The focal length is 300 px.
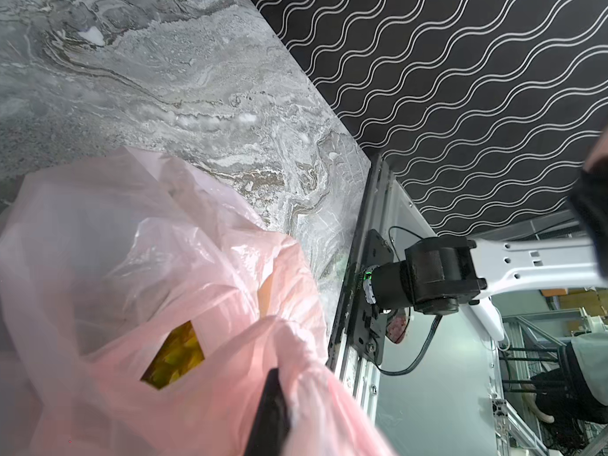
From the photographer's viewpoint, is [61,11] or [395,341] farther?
[395,341]

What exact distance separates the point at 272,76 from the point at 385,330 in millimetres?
407

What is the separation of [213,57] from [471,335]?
2.534ft

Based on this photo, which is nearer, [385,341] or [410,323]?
[385,341]

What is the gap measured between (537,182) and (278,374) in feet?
2.257

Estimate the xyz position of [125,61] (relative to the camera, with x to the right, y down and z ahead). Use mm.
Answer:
(-179, -157, 284)

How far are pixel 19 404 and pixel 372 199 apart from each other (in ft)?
1.699

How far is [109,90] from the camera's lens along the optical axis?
264 millimetres

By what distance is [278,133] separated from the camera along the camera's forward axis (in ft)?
1.399

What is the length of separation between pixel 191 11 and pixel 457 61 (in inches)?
16.33

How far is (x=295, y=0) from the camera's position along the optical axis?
1.662 feet

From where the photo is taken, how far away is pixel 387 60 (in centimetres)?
52.3

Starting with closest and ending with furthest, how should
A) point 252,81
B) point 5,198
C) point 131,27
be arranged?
point 5,198
point 131,27
point 252,81

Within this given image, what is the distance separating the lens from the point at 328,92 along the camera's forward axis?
0.597 meters

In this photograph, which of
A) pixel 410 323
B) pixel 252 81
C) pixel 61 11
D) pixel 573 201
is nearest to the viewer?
pixel 573 201

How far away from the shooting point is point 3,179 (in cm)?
19.4

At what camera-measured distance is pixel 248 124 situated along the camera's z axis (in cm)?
38.5

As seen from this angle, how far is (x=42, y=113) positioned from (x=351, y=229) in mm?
403

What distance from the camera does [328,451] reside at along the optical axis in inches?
2.60

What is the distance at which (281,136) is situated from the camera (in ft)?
1.408

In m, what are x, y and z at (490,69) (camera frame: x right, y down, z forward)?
(0.299, -0.239, 0.485)

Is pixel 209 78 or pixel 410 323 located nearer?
pixel 209 78

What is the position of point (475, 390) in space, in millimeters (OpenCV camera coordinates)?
(363, 323, 659)
